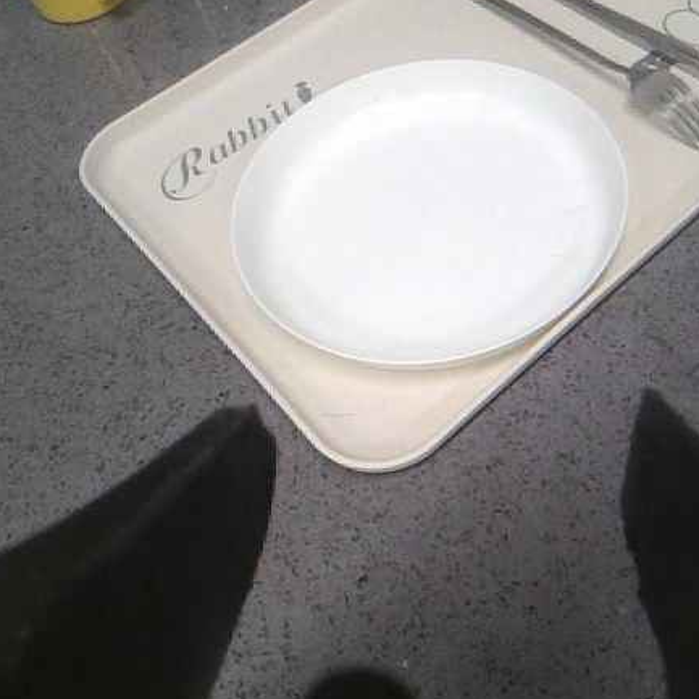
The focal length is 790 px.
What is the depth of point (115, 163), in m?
0.43
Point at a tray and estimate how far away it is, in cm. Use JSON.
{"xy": [162, 167], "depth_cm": 42.5}
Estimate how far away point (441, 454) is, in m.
0.31
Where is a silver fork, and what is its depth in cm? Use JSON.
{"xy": [661, 94], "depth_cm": 39.3}
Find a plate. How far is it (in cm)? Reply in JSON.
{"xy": [431, 212], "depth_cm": 38.0}
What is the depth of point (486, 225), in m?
0.37
